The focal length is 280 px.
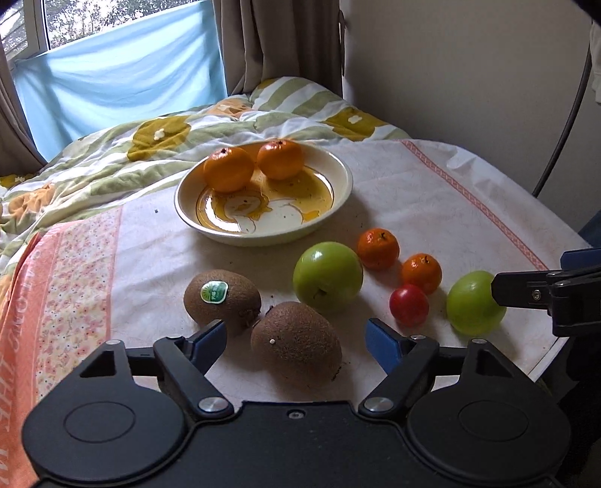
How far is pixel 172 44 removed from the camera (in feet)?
3.303

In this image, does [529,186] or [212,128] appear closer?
[529,186]

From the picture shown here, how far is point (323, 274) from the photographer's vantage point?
19.7 cm

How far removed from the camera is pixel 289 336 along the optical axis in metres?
0.169

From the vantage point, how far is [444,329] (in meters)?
0.208

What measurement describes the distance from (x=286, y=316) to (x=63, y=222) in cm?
85.1

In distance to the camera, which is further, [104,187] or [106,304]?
[104,187]

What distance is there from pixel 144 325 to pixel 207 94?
1472 millimetres

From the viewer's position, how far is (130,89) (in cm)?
107.4

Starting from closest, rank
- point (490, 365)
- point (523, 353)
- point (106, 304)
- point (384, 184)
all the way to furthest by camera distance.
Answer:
1. point (490, 365)
2. point (523, 353)
3. point (106, 304)
4. point (384, 184)

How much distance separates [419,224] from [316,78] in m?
1.334

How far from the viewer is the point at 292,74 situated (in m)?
1.139

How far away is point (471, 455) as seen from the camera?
3.8 centimetres

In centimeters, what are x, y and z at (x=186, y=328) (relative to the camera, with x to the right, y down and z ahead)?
(-9.1, 5.7, 21.7)

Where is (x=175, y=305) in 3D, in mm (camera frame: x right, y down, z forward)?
(-108, 40, 233)

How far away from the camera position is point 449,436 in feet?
0.148

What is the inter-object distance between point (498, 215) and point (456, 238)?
10.3 cm
